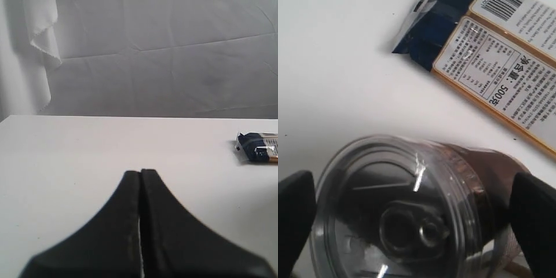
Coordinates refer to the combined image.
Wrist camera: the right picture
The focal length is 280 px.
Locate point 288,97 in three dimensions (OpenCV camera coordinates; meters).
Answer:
(-0.113, -0.037, 0.249)

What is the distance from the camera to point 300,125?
0.245 meters

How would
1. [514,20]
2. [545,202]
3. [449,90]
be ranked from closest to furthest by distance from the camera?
1. [545,202]
2. [514,20]
3. [449,90]

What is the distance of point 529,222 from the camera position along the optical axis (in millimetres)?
110

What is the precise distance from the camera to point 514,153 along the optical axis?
0.217 m

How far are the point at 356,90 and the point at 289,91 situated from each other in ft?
0.207

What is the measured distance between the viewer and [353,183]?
120 mm

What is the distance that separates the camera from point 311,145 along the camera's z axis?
24.1 centimetres

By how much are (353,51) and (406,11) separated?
0.185 ft

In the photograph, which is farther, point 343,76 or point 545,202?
point 343,76

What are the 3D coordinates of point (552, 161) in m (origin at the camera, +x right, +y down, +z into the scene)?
(0.098, 0.016, 0.213)

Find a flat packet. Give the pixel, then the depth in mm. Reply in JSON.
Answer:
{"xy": [514, 76], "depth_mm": 204}

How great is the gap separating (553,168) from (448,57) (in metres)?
0.111

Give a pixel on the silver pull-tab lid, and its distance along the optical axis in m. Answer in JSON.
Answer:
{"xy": [399, 226], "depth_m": 0.106}

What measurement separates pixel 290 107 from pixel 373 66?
82mm

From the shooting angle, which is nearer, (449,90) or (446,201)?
(446,201)

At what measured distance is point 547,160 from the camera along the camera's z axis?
21.3cm

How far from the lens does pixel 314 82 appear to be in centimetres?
24.6

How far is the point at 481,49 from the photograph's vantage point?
20.5cm
